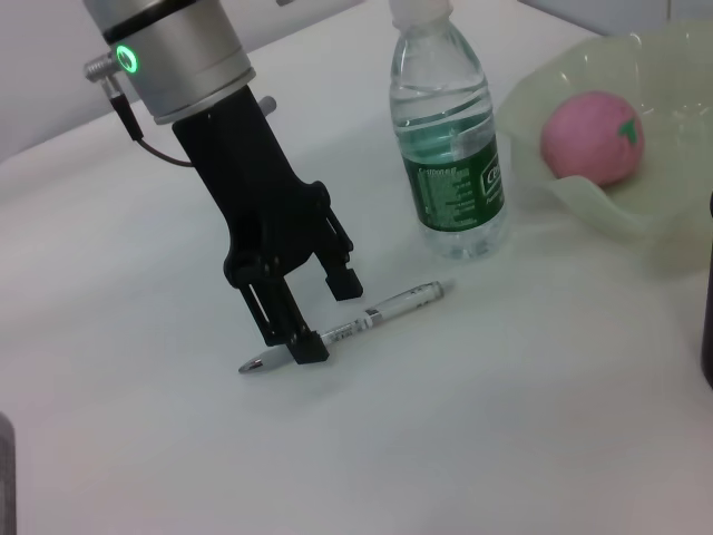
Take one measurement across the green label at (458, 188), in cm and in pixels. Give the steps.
Actual size ≈ 5.5 cm
Endpoints: (414, 199), (500, 179)
Size in the image = √((500 − 414)² + (199 − 179)²) = 88 px
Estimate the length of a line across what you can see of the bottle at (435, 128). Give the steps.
Actual size ≈ 5.9 cm
Endpoints: (395, 134), (493, 121)
Size in the image = √((493 − 395)² + (134 − 121)²) = 99 px
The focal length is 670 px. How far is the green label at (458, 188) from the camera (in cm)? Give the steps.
Distance from the camera = focal length × actual size ÷ size in the image = 670 × 5.5 ÷ 88 = 41.9 cm
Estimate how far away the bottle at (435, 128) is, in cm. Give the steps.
Distance from the camera = focal length × actual size ÷ size in the image = 670 × 5.9 ÷ 99 = 39.9 cm
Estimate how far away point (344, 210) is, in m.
0.539
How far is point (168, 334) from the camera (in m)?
0.480
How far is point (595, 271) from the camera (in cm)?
42.2
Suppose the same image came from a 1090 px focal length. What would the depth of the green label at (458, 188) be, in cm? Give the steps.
Distance from the camera = focal length × actual size ÷ size in the image = 1090 × 5.5 ÷ 88 = 68.1 cm
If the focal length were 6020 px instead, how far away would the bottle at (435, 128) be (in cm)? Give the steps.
Distance from the camera = focal length × actual size ÷ size in the image = 6020 × 5.9 ÷ 99 = 358.8 cm
